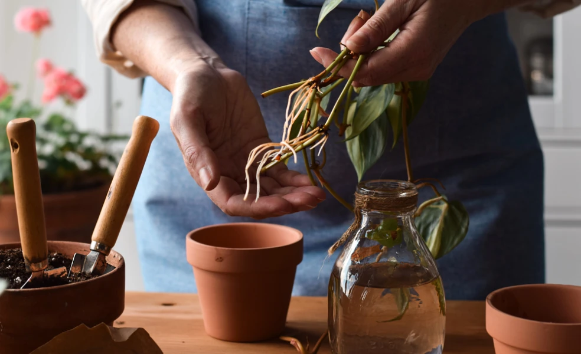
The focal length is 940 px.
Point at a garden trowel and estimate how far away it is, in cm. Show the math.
Location: (29, 200)
Edge pixels: (19, 118), (40, 281)
Span in pixels = √((40 - 19)² + (281 - 118)²) = 164 px
Real span ≈ 13.1 cm
Depth = focal length · real span / span in pixels = 940 · 13.1 / 164 = 75.1 cm
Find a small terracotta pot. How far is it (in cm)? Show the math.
Location: (245, 277)
Edge pixels: (241, 341), (247, 223)
Span in pixels = √((247 - 241)² + (341 - 223)²) = 118 px
Real span ≈ 10.6 cm
Depth = focal length · real span / span in pixels = 940 · 10.6 / 118 = 84.4 cm
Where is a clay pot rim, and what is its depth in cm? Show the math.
Location: (244, 225)
Edge pixels: (186, 236), (303, 235)
Span in pixels = √((303 - 186)² + (236 - 235)²) = 117 px
Real span ≈ 10.8 cm
Depth = focal length · real span / span in pixels = 940 · 10.8 / 117 = 86.8 cm
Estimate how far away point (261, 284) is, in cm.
83.6
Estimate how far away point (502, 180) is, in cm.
110.7
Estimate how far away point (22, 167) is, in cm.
74.3
